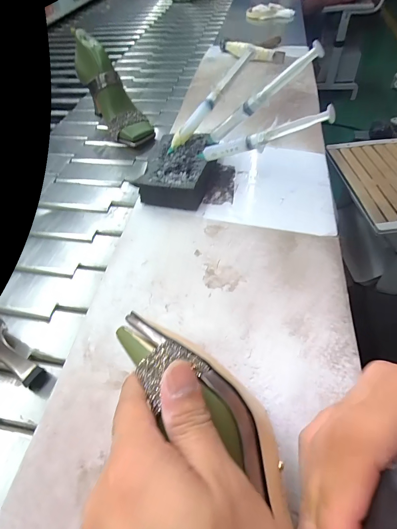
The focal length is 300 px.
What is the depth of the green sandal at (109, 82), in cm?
58.8
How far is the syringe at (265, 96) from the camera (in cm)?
34.8
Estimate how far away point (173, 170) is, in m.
0.387
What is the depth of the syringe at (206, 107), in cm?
39.9
